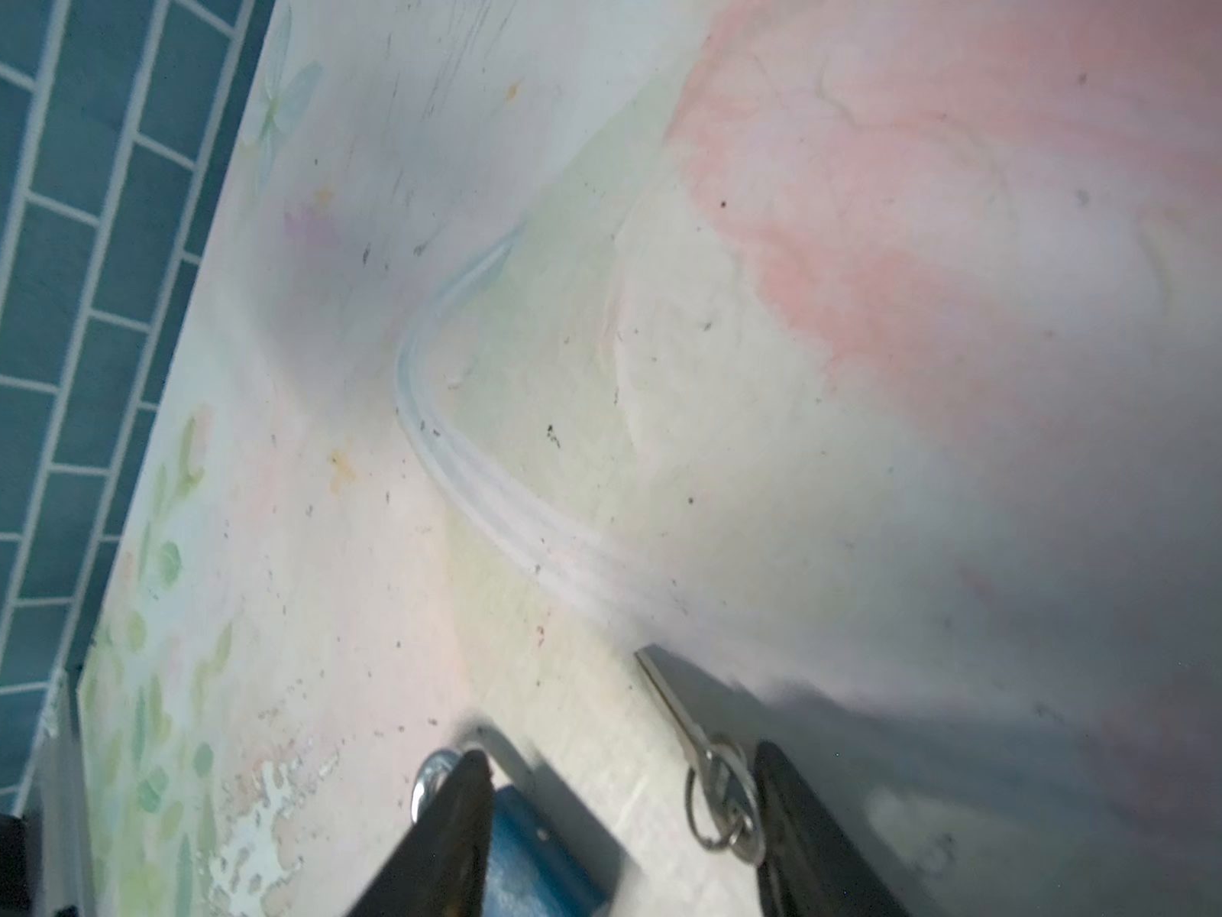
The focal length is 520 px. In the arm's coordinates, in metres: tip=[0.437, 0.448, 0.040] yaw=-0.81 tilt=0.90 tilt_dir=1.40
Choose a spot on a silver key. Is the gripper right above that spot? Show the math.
Silver key: pixel (667, 698)
Spot straight below the gripper: (665, 750)
Gap right in the image ≈ 0.000 m
Gap up in the image ≈ 0.011 m
Image right, in the arm's axes = (cos(yaw), sin(yaw)) = (cos(-0.81), sin(-0.81)) = (0.689, -0.724)
Image up, in the arm's axes = (-sin(yaw), cos(yaw)) = (0.724, 0.689)
Move = gap right × image right + gap up × image up = 0.000 × (0.689, -0.724) + 0.011 × (0.724, 0.689) = (0.008, 0.008) m
New position = tip + move = (0.437, 0.448) + (0.008, 0.008) = (0.445, 0.456) m
Distance to move = √(0.008² + 0.008²) = 0.011 m
Lined up (within 0.02 m)? 0.011 < 0.02, so yes
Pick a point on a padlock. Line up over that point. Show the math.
Padlock: pixel (541, 858)
Spot straight below the gripper: (665, 750)
Gap right in the image ≈ -0.028 m
Gap up in the image ≈ -0.023 m
Image right, in the arm's axes = (cos(yaw), sin(yaw)) = (cos(-0.81), sin(-0.81)) = (0.689, -0.724)
Image up, in the arm's axes = (-sin(yaw), cos(yaw)) = (0.724, 0.689)
Move = gap right × image right + gap up × image up = -0.028 × (0.689, -0.724) + (-0.023) × (0.724, 0.689) = (-0.036, 0.004) m
New position = tip + move = (0.437, 0.448) + (-0.036, 0.004) = (0.401, 0.452) m
Distance to move = √((-0.036)² + 0.004²) = 0.036 m
Lined up before the move (within 0.02 m)? 0.036 ≥ 0.02, so no
